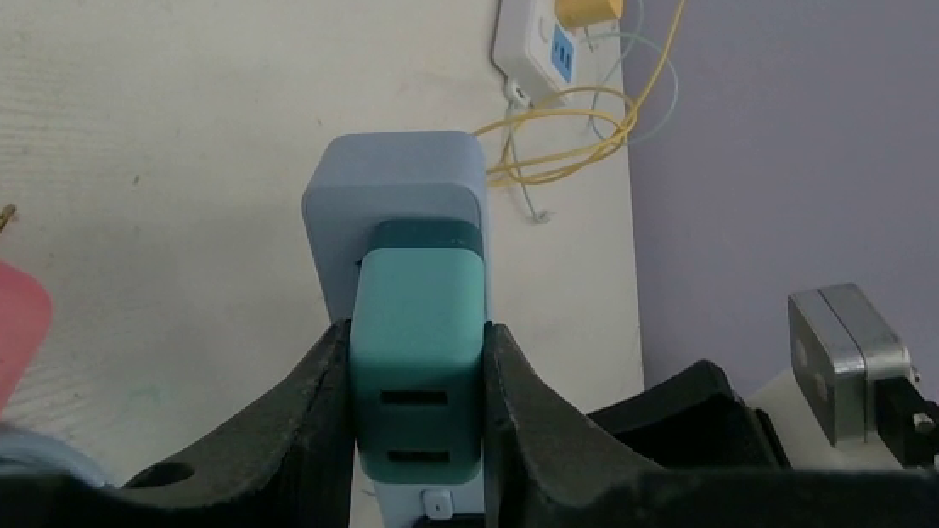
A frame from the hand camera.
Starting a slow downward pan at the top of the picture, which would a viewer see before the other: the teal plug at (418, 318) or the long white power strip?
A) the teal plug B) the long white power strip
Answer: B) the long white power strip
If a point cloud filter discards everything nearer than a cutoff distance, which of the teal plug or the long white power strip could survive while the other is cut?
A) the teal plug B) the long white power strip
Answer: B) the long white power strip
